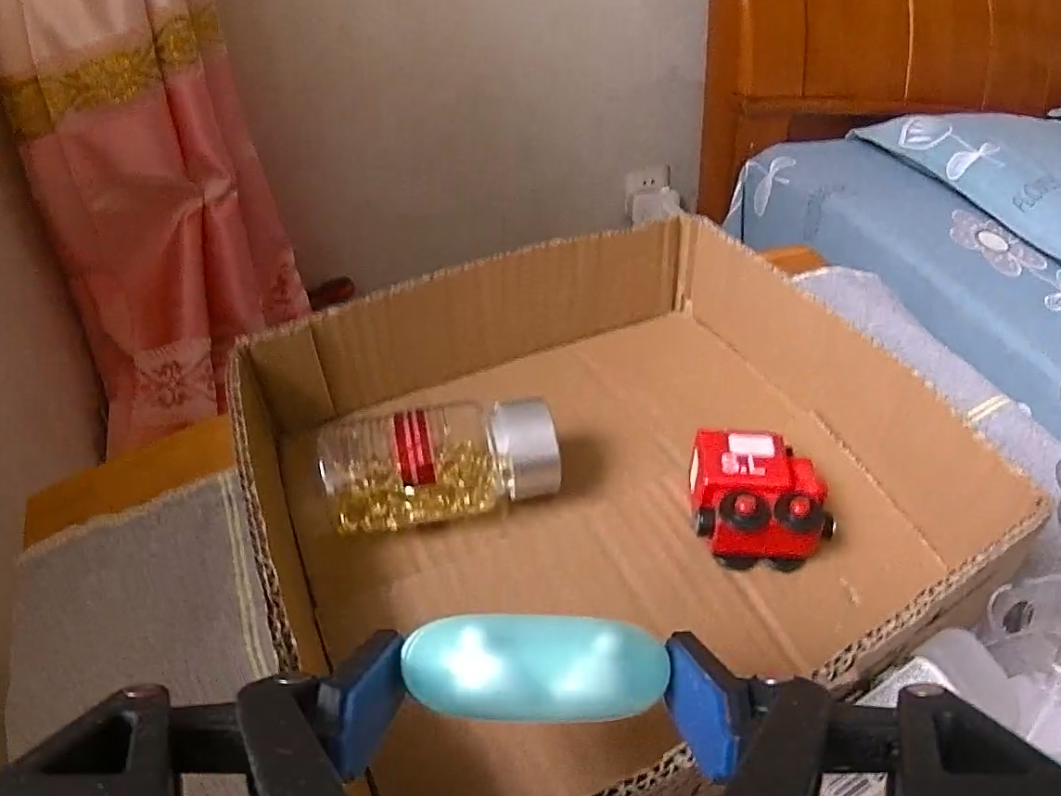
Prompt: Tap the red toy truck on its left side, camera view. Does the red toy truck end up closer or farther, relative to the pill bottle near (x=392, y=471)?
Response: farther

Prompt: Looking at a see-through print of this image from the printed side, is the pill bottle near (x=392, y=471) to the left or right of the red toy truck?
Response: left

